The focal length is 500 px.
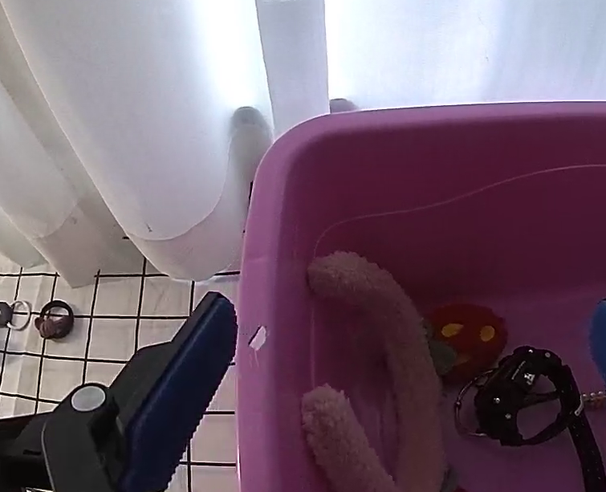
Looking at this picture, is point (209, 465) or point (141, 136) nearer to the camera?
point (141, 136)

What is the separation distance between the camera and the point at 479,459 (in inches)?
11.81

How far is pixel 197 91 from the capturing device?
290 millimetres

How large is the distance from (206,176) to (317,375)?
16.1 cm

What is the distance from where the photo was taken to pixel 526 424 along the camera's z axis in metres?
0.31

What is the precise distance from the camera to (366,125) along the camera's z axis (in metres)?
0.23

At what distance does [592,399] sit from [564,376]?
1.83 inches

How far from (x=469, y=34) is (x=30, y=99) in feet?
0.94

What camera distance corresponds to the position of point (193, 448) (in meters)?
0.33

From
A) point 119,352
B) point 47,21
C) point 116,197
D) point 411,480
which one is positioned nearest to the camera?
point 47,21

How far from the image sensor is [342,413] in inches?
7.34

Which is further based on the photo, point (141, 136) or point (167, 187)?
point (167, 187)

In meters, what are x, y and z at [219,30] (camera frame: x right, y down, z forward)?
(-0.059, -0.135, 0.297)

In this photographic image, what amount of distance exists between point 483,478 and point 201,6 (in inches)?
13.68

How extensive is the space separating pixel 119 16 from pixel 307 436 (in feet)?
0.67

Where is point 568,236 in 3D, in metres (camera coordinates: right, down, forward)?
(0.174, -0.002, 0.293)

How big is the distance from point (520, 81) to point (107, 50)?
0.755 ft

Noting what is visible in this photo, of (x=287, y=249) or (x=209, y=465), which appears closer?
(x=287, y=249)

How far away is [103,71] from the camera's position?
228 mm

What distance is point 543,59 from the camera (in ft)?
0.74

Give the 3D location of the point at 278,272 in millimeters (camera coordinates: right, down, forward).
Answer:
(-10, 10, 191)

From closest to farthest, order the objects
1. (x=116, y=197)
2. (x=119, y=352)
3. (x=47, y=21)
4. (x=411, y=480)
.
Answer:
(x=47, y=21), (x=411, y=480), (x=116, y=197), (x=119, y=352)

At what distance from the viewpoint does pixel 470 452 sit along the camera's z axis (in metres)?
0.30
